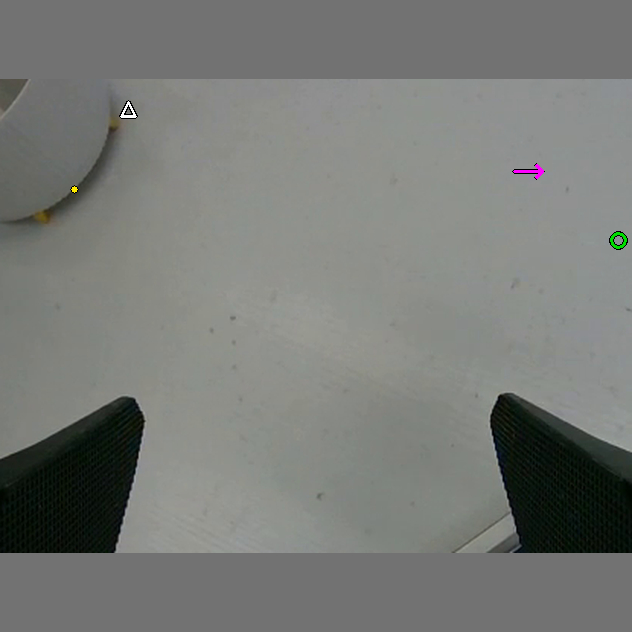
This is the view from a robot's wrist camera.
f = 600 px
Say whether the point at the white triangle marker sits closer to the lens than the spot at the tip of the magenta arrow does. No.
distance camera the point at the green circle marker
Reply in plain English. The camera's distance to the point at the green circle marker comes out to 13 inches.
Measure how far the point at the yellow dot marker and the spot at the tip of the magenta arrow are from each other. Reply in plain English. The distance of the point at the yellow dot marker from the spot at the tip of the magenta arrow is about 13 inches.
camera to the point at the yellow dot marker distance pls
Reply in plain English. From where the picture was taken, the point at the yellow dot marker is about 18 inches away.
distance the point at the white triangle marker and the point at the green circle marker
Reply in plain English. The Euclidean distance from the point at the white triangle marker to the point at the green circle marker measures 14 inches.
